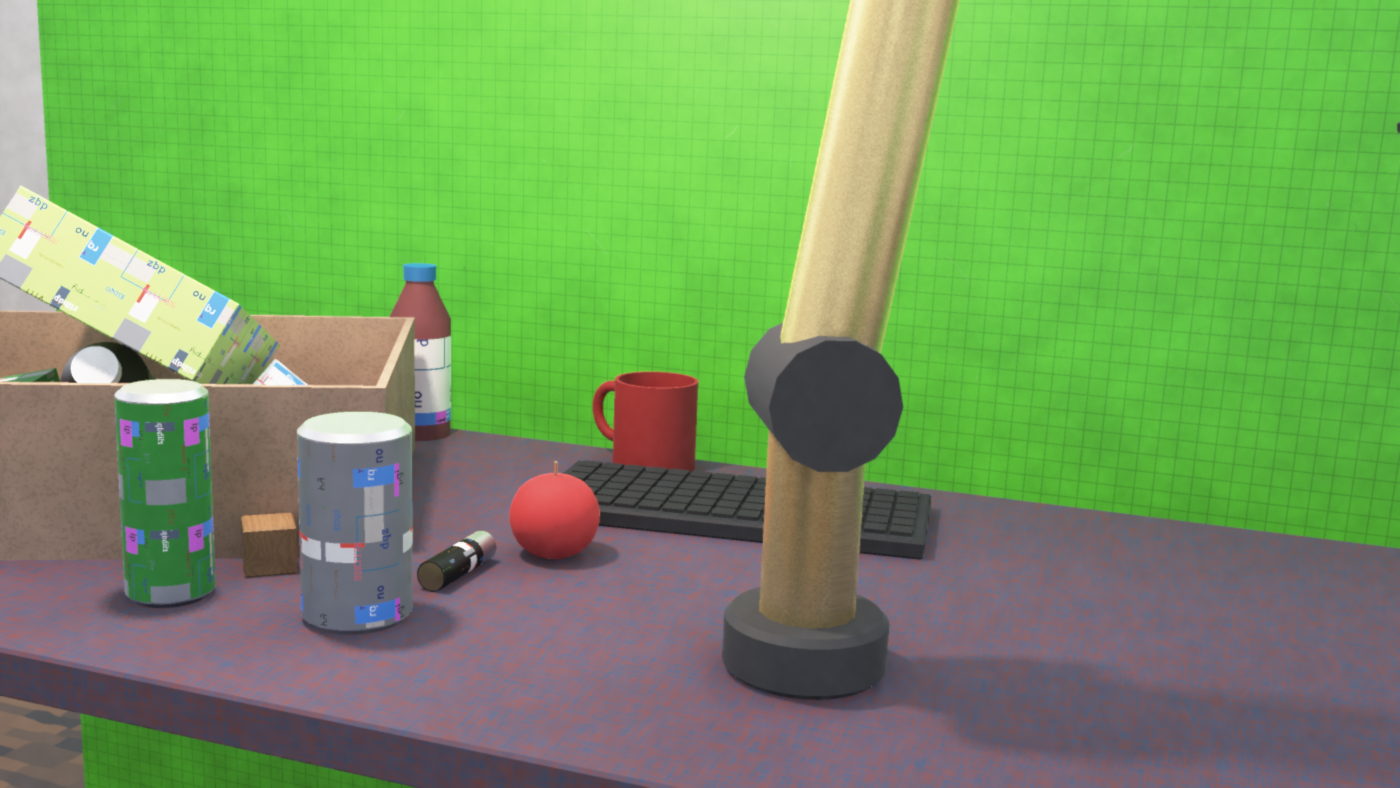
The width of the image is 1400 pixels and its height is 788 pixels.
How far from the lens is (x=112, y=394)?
87.6 cm

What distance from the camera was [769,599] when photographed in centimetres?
74.6

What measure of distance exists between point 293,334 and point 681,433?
13.88 inches

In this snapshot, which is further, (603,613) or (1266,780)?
(603,613)

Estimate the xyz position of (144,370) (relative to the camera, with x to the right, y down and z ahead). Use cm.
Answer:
(-39.7, -1.7, 95.5)

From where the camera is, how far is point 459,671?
746mm

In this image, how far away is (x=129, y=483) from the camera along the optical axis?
2.629 ft

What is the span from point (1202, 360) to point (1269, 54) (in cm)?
28.1

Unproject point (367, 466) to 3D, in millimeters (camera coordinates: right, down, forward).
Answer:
(-191, 42, 769)

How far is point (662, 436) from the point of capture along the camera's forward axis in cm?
114.3

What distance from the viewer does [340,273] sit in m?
1.540

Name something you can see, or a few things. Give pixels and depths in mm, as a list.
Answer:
- box (129, 295): 911 mm
- block (269, 545): 875 mm

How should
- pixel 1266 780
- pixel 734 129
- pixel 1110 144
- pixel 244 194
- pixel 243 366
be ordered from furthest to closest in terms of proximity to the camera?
pixel 244 194 → pixel 734 129 → pixel 1110 144 → pixel 243 366 → pixel 1266 780

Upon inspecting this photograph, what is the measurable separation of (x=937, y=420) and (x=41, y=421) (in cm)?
82.1

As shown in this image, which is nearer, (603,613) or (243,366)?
(603,613)

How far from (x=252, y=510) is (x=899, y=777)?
1.602 feet

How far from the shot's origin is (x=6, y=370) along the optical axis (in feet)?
3.756

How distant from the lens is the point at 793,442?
27.57 inches
